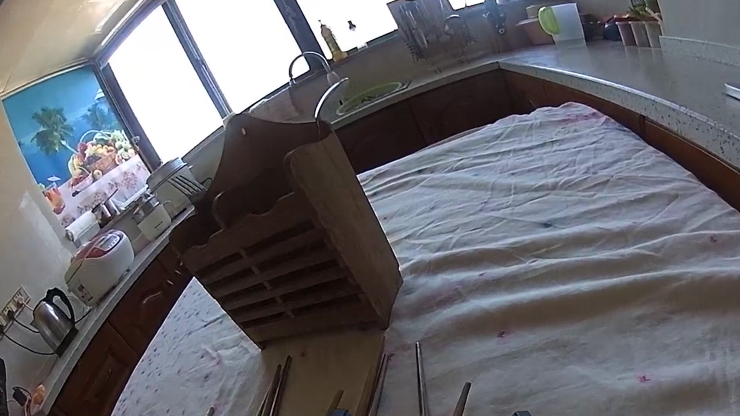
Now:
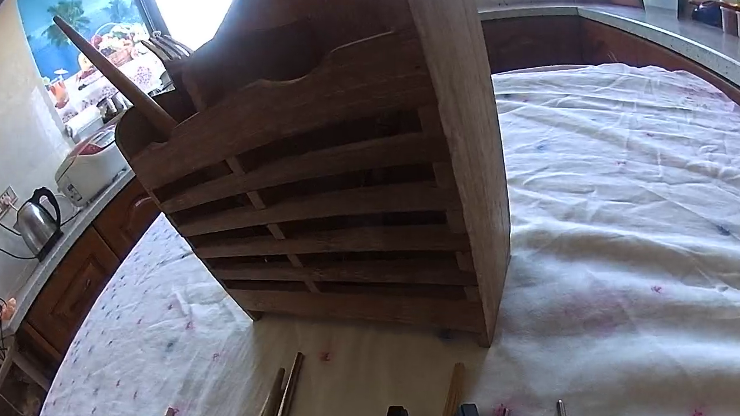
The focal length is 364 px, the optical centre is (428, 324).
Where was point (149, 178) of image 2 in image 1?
[193, 265]
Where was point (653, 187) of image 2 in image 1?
[501, 213]
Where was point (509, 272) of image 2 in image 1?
[400, 289]
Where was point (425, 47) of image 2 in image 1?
[307, 195]
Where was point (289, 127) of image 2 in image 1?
[265, 234]
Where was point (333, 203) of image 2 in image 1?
[291, 265]
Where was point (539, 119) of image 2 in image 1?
[436, 185]
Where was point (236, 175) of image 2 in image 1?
[244, 259]
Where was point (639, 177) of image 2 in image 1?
[493, 209]
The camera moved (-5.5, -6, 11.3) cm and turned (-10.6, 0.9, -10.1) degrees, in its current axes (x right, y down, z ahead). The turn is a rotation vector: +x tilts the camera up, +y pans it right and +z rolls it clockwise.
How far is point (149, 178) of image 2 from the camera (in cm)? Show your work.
Same point in image 1: (193, 265)
Lens distortion: too large to triangulate
Depth by eye ≈ 11.5 cm
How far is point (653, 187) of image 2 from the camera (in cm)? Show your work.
Same point in image 1: (501, 213)
Lens distortion: too large to triangulate
Depth by eye ≈ 18.0 cm
